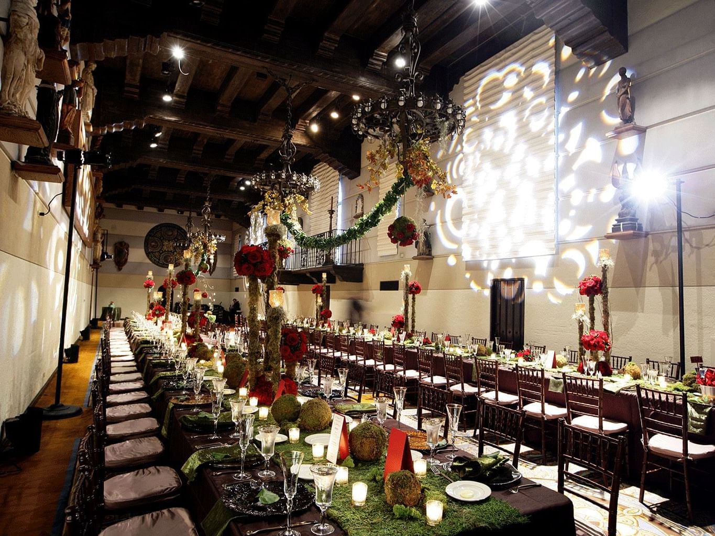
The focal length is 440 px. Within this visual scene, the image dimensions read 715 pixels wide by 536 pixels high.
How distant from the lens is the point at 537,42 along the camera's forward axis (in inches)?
298

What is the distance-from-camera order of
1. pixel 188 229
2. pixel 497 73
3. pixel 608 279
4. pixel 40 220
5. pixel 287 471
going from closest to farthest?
pixel 287 471, pixel 40 220, pixel 608 279, pixel 497 73, pixel 188 229

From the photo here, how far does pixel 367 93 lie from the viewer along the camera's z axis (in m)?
8.16

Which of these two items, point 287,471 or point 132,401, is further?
point 132,401

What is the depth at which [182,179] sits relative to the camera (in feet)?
53.4

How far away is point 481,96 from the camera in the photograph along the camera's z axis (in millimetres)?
8789

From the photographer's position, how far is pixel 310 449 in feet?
7.13

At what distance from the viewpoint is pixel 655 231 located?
5754 millimetres

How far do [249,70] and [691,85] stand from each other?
703 cm

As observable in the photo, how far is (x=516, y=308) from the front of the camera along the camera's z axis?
7.72 metres

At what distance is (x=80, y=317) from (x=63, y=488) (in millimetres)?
10271

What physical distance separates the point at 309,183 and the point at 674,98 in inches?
219

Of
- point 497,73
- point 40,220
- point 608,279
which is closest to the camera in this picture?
point 40,220

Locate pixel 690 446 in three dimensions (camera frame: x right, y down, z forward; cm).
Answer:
(240, 128, 318)

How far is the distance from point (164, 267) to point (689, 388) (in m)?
21.3

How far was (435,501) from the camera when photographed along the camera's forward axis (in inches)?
57.9

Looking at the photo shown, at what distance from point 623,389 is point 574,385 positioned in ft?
1.31

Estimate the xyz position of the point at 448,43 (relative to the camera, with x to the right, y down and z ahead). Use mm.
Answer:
(1589, -3936, 7758)

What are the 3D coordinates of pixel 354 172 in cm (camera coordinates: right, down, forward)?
(-9, -271, 1254)

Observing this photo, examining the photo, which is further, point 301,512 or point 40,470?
point 40,470

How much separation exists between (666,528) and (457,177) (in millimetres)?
7446

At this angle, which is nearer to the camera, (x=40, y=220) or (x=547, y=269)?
(x=40, y=220)

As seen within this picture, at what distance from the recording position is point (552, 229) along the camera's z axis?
285 inches
